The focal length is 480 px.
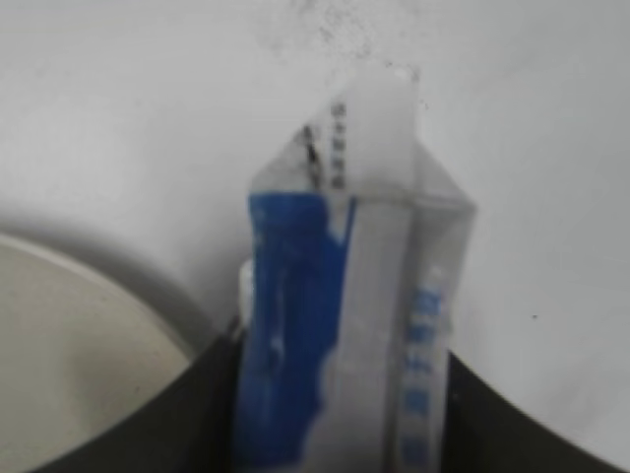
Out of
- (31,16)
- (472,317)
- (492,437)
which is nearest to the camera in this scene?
(492,437)

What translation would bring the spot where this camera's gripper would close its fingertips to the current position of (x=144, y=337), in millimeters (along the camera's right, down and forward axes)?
(-59, 5, 38)

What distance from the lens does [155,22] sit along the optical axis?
0.16 meters

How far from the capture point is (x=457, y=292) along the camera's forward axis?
19.7cm

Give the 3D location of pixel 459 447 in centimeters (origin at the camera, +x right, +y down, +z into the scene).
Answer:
(2.0, 3.2, 6.9)

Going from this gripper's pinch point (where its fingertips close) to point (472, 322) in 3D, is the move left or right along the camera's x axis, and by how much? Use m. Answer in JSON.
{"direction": "right", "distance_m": 0.065}

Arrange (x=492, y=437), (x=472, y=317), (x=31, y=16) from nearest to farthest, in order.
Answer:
(x=492, y=437) < (x=31, y=16) < (x=472, y=317)

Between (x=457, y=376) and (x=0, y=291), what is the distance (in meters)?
0.14

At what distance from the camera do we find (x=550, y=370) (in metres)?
0.22

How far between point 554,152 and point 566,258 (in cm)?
4.9

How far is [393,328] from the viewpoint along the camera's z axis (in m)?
0.07

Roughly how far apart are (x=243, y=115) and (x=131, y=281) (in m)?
0.07

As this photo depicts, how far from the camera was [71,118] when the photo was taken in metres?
0.16

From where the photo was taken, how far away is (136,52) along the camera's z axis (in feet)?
0.53

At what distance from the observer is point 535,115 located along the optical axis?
213 millimetres

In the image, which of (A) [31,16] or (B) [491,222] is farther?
(B) [491,222]

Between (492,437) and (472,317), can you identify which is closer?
(492,437)

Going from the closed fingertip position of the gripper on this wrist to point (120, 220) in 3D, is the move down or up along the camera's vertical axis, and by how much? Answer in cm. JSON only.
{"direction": "up", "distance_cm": 3.3}

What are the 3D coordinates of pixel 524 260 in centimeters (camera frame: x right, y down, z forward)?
(9.2, 1.7, 21.6)

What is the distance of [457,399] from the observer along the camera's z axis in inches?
3.14

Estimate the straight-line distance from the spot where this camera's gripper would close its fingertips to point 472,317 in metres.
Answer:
0.11

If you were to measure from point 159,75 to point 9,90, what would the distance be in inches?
1.79

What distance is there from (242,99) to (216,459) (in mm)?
127

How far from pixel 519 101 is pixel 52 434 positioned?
0.715ft

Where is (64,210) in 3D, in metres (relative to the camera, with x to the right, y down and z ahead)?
(-0.083, -0.004, 0.159)

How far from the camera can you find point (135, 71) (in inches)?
6.42

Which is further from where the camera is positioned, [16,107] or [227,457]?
[16,107]
